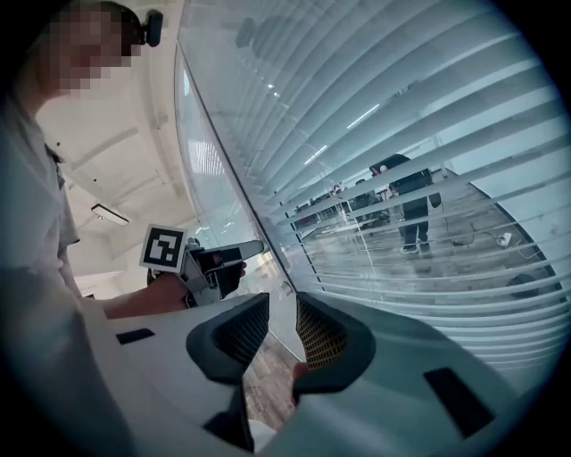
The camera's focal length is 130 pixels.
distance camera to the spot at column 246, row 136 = 22.4 cm
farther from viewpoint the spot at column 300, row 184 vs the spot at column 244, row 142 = the spot at column 244, row 142
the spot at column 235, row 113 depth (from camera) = 21.9 cm
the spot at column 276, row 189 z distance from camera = 22.6 cm
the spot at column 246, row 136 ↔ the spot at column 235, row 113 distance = 6.5 cm
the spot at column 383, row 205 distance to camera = 10.9 cm
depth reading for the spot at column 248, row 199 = 27.9 cm
